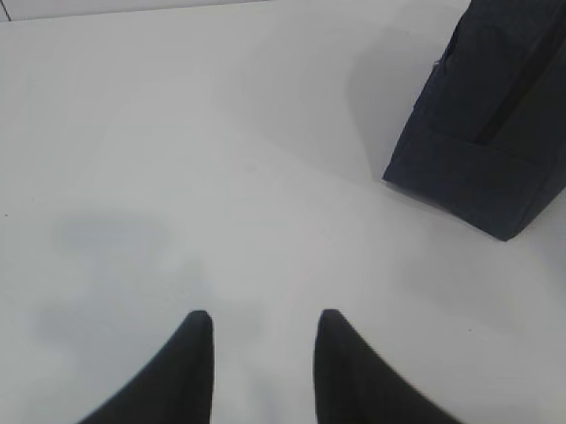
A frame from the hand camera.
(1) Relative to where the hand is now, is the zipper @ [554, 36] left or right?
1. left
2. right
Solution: 2. right
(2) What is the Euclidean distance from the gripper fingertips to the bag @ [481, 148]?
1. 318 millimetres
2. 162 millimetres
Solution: 1. 318 millimetres
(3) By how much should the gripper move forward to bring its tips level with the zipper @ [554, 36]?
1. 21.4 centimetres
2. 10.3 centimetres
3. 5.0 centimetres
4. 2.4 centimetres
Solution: 1. 21.4 centimetres
